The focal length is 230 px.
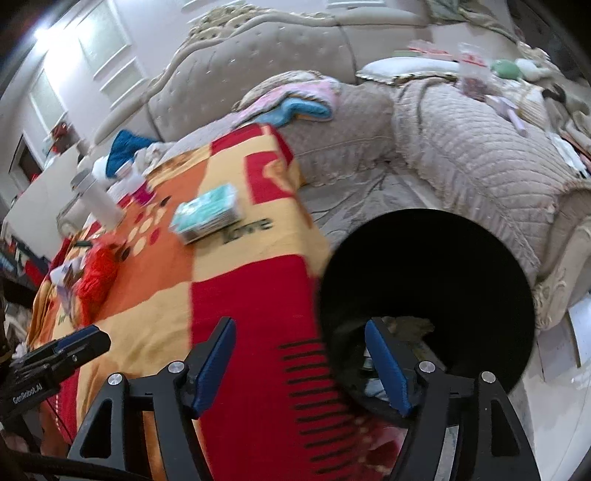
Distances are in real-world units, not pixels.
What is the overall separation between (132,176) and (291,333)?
18.07 inches

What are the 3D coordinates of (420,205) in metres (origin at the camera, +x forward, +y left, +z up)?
(0.837, -0.515, 0.241)

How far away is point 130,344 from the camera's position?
0.612 feet

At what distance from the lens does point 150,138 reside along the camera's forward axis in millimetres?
1342

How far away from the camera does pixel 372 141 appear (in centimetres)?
94.0

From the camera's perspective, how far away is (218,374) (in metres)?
0.09

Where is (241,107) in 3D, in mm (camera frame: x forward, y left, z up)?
(908, 276, 767)

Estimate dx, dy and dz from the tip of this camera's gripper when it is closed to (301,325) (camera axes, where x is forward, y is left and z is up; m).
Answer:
(0.030, -0.002, -0.008)

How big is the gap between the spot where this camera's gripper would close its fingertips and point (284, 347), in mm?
31

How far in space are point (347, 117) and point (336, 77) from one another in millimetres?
682

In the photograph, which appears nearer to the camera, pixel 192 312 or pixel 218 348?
pixel 218 348

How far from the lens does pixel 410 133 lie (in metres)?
0.78

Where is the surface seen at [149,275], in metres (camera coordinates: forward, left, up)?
(0.242, 0.185, -0.016)

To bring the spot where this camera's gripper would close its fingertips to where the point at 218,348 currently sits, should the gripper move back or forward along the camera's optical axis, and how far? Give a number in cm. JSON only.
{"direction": "back", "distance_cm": 3.7}

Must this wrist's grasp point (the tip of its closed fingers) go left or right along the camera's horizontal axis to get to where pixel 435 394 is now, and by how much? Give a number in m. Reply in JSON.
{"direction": "right", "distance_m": 0.044}

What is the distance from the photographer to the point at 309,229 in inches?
10.44

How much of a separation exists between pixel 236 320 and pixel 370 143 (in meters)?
1.07

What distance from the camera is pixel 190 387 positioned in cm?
6.6

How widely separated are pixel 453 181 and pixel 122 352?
0.93 m

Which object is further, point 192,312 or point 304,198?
point 304,198

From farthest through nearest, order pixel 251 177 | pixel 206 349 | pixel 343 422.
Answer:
pixel 251 177 → pixel 343 422 → pixel 206 349

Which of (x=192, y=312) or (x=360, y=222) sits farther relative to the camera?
(x=360, y=222)

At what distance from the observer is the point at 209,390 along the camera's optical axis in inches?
2.94

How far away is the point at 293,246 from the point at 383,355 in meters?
0.14

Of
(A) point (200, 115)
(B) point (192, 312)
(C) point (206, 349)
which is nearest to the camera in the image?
(C) point (206, 349)

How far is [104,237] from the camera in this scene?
0.866 ft

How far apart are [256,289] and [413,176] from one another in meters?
1.03
